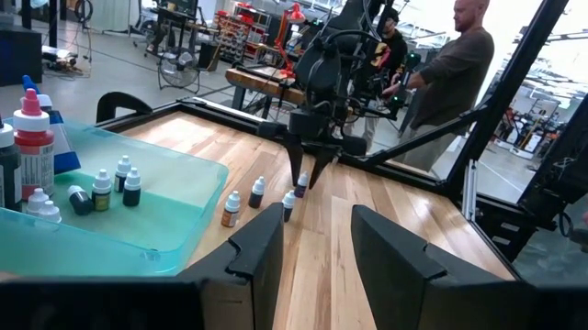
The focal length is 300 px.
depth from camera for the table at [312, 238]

41.5 cm

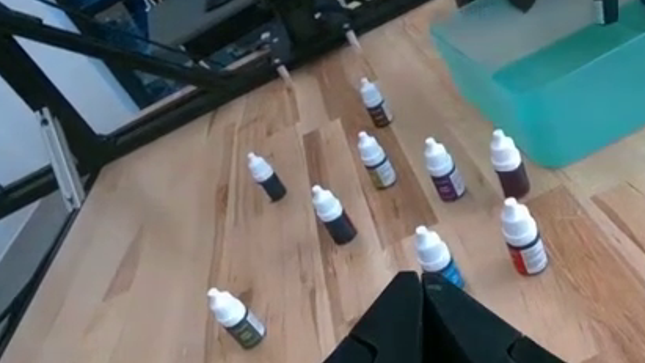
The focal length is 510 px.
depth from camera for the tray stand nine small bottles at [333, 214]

36.5 cm

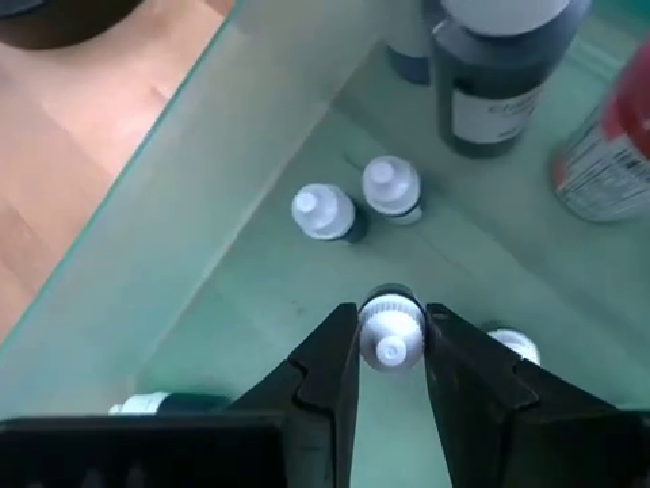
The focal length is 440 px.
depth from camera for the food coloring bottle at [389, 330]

11.0 cm

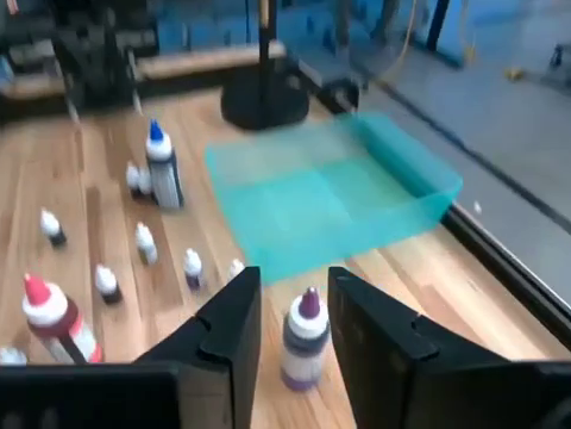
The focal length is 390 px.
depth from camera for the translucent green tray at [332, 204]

50.4 cm

